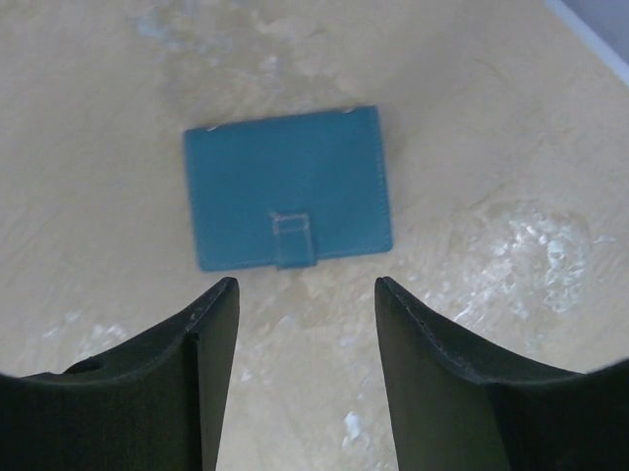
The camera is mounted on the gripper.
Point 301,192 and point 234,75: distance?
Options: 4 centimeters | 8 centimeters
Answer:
8 centimeters
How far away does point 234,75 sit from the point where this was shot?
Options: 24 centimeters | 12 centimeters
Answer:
24 centimeters
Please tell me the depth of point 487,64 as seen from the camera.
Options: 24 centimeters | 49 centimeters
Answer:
24 centimeters
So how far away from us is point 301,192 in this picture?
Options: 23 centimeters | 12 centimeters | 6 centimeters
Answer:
23 centimeters
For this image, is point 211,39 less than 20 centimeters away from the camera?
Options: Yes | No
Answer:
No
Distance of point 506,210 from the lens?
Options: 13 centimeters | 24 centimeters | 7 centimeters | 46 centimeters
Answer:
24 centimeters
